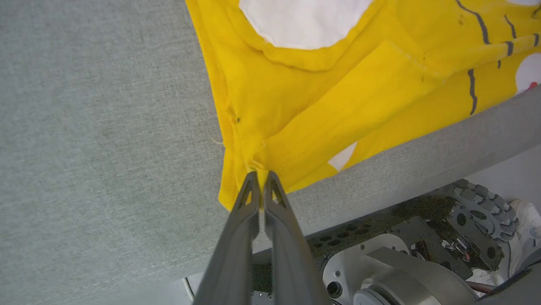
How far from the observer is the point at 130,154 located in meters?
0.130

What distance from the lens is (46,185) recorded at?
12.4 centimetres

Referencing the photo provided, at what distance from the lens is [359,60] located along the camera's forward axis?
0.130m

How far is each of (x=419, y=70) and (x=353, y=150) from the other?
2.45 inches

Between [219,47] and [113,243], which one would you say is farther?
[113,243]

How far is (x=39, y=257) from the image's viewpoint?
130 millimetres

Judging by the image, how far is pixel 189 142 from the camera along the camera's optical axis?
0.137 m

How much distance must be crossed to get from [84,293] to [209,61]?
18.5 centimetres

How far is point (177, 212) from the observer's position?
0.144 meters

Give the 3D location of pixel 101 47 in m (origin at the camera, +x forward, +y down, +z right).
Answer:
(0.117, -0.058, -0.097)

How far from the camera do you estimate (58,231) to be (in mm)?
130

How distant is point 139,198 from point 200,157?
0.049 meters

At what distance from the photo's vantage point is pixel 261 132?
0.391ft

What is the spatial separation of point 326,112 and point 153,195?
0.124m

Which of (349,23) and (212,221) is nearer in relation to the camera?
(349,23)

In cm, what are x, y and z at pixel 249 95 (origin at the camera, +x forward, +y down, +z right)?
(11.6, -2.9, -1.1)

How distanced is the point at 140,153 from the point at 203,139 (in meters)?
0.040

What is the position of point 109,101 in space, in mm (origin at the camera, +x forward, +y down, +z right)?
(120, -27, -93)

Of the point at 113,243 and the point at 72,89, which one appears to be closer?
the point at 72,89

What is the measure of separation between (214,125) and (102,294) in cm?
14.8

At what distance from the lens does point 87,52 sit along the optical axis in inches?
4.56
